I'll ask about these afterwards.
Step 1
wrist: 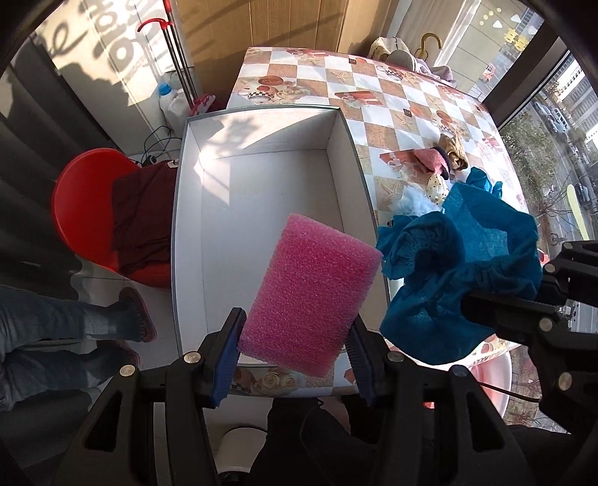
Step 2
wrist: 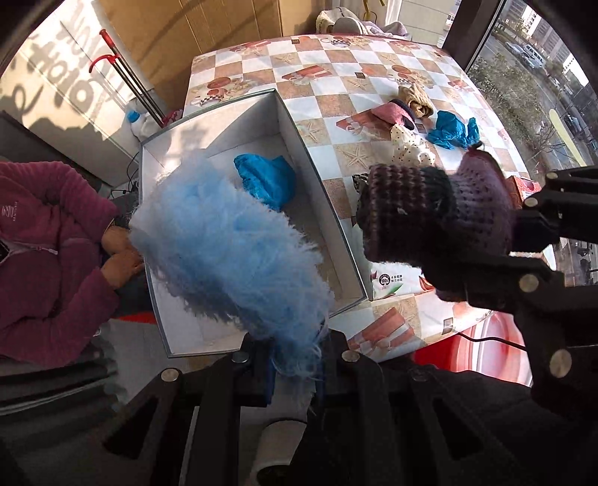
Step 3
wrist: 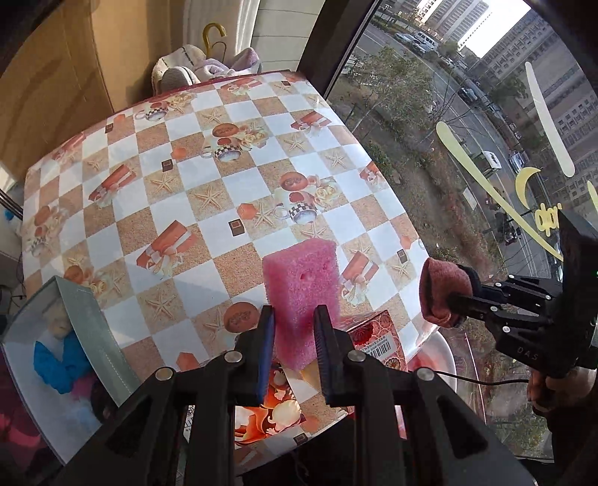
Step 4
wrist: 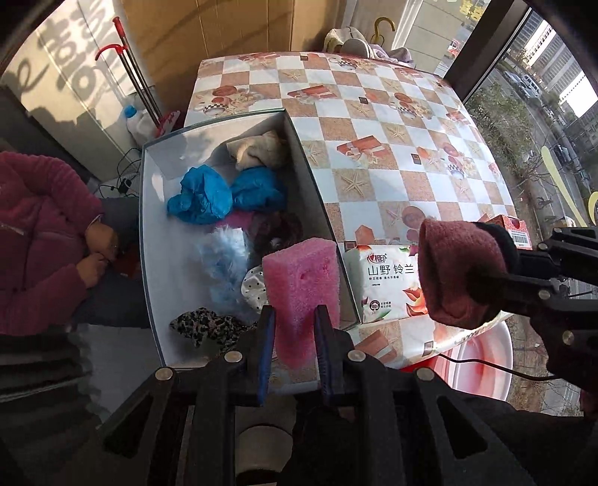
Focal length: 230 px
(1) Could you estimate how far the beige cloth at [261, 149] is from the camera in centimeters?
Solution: 28.6 centimetres
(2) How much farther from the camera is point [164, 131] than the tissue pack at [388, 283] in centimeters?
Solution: 48.9 centimetres
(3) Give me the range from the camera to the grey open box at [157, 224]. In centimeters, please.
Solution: 26.2 centimetres
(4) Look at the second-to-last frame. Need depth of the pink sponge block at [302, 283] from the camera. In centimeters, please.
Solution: 11.9 centimetres
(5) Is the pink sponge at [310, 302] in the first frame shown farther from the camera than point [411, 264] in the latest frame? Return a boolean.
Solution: False
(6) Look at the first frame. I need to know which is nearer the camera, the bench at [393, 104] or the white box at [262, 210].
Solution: The white box
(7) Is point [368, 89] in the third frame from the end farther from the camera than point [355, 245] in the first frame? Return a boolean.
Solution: True
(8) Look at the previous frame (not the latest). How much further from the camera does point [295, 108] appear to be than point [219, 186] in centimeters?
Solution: 9.8 centimetres
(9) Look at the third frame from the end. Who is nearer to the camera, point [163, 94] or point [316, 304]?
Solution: Point [316, 304]
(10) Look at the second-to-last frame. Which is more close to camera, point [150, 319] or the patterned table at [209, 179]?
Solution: Point [150, 319]
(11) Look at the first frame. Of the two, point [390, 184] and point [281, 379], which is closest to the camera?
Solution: Point [281, 379]
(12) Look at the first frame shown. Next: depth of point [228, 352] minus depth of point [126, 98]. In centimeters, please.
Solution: -49.1 centimetres
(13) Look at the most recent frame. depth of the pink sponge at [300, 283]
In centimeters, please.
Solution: 11.7 centimetres
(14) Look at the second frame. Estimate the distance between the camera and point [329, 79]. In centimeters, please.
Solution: 36.4 centimetres
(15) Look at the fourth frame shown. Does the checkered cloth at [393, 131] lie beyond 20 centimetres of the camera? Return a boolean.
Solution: True
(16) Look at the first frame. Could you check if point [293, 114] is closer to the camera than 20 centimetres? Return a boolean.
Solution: False
